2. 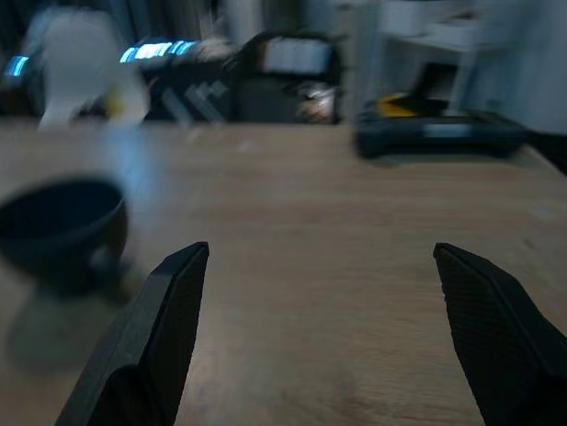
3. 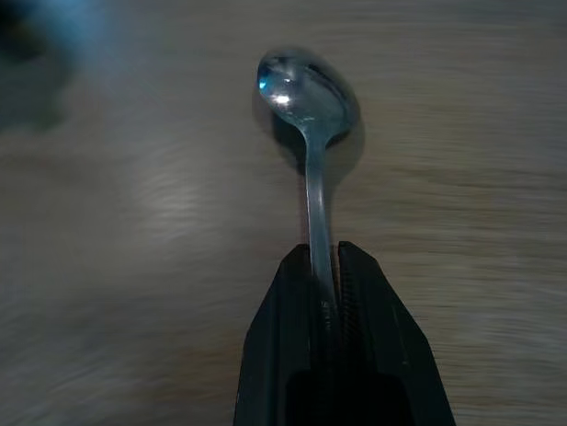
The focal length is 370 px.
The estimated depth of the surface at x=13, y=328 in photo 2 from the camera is 258 millimeters.
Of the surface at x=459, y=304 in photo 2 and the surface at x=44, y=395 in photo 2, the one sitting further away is the surface at x=44, y=395 in photo 2.
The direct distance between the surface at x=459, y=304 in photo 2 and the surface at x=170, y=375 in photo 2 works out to 71 millimeters.
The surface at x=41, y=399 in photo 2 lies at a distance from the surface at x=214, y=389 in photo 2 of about 100 millimeters.
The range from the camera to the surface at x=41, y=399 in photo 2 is 210 millimeters.
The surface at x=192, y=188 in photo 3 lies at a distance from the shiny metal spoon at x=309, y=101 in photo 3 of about 47 millimeters.
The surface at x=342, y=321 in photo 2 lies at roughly 252 millimeters from the camera.
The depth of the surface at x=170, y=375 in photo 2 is 75 millimeters.
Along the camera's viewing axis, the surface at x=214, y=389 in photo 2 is 210 millimeters out.
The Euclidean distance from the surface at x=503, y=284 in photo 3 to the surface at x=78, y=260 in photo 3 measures 123 millimeters.
